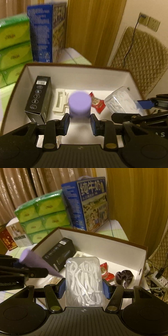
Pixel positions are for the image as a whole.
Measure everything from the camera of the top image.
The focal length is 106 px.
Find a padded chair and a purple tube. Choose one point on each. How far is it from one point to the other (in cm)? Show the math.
Padded chair: at (143, 59), depth ≈ 63.2 cm
Purple tube: at (79, 104), depth ≈ 12.7 cm
Offset in the image plane ≈ 50.8 cm
Depth offset = 63.2 - 12.7 = 50.5 cm
Straight-line distance = sqrt(offset in the image plane^2 + depth offset^2) = sqrt(50.8^2 + 50.5^2) = 71.6 cm
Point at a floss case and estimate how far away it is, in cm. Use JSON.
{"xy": [121, 100], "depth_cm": 17.3}
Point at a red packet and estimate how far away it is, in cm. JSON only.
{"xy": [97, 103], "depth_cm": 33.2}
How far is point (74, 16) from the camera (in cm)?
45.6
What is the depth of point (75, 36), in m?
0.560
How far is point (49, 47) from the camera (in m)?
0.347
